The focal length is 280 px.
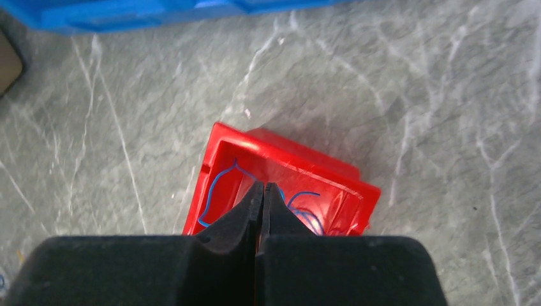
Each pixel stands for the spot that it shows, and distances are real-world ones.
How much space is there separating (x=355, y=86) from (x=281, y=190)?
0.117 meters

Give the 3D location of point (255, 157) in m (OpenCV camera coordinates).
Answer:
(-0.019, 0.006, 0.264)

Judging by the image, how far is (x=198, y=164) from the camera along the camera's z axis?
11.44 inches

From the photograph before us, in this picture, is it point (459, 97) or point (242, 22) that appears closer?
point (459, 97)

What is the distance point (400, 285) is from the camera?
0.096 feet

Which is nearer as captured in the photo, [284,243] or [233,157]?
[284,243]

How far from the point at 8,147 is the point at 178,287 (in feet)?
1.558

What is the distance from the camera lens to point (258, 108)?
0.860 ft

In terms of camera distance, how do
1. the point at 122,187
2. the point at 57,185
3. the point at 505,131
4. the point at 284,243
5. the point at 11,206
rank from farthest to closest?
the point at 11,206 > the point at 57,185 > the point at 122,187 > the point at 505,131 > the point at 284,243

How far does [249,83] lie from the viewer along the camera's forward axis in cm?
26.0

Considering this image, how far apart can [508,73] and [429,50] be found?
5.9cm

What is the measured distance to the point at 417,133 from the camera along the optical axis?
0.231m

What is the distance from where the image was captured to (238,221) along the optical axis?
0.088m

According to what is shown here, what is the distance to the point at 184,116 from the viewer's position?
0.284 metres

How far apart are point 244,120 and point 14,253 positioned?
415mm

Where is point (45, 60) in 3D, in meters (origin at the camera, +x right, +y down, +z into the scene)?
(-0.267, -0.106, 0.317)

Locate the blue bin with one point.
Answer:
(127, 13)

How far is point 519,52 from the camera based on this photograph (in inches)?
7.97
